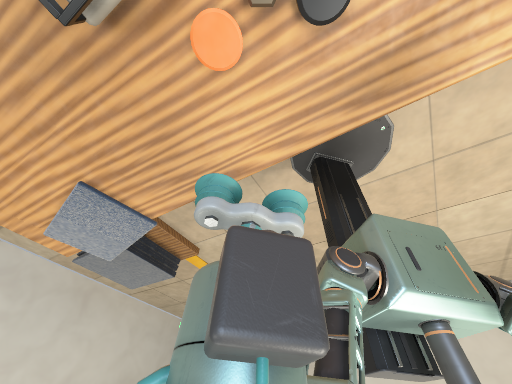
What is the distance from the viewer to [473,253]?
230.7cm

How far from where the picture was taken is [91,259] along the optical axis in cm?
206.4

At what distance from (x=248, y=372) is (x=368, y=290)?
599mm

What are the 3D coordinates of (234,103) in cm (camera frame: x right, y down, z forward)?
(-5.4, -22.3, 55.2)

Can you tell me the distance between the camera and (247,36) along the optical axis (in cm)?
45.6

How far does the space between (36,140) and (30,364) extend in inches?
125.41

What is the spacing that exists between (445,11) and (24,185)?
1282mm

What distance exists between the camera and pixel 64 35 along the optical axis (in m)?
0.468

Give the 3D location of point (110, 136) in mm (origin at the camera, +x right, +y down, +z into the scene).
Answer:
(-420, -160, 631)

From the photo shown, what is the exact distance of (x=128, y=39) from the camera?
46.8cm

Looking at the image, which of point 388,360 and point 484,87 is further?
point 484,87

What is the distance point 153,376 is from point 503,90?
1.930 metres

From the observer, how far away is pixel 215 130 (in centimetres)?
60.5

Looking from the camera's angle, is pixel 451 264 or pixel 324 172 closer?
pixel 451 264

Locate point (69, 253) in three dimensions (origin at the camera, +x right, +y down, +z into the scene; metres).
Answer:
(-0.933, 0.308, 1.094)

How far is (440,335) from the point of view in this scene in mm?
507

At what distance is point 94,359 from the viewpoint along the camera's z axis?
2.838 meters

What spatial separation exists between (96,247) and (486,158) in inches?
96.32

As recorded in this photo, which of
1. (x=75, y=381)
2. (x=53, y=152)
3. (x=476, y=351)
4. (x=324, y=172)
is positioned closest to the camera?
(x=53, y=152)

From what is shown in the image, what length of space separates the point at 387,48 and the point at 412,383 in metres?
3.595

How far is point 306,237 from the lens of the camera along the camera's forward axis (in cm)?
223.0

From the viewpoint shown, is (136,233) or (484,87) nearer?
(136,233)

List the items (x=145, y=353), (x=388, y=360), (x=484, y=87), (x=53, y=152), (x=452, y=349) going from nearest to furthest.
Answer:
(x=452, y=349)
(x=388, y=360)
(x=53, y=152)
(x=484, y=87)
(x=145, y=353)
